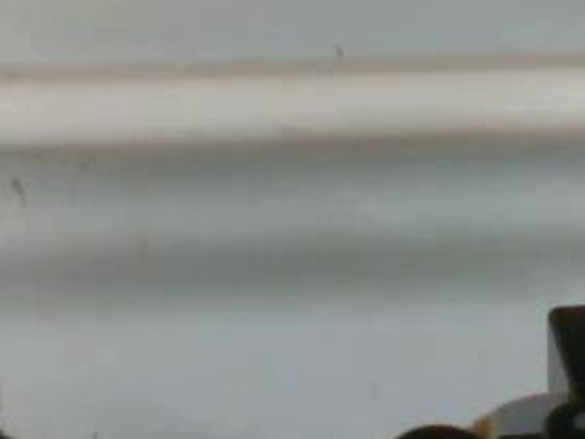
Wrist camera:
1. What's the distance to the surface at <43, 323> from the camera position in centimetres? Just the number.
36.1
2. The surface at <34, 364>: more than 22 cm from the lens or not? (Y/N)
Y
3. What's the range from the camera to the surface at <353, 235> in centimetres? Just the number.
37.0
